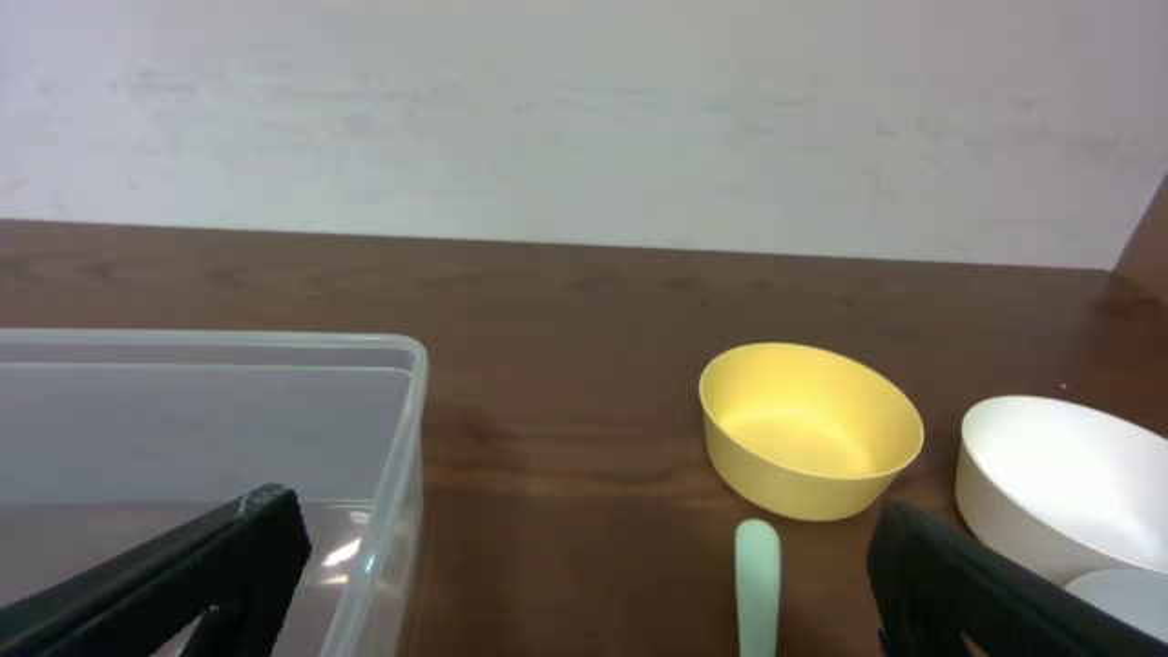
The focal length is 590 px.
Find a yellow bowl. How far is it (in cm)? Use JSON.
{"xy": [811, 429], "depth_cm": 37.9}
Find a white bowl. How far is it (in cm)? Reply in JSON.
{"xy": [1070, 484], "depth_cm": 33.1}
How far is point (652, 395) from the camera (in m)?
0.41
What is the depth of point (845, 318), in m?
0.51
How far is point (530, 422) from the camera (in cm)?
37.7
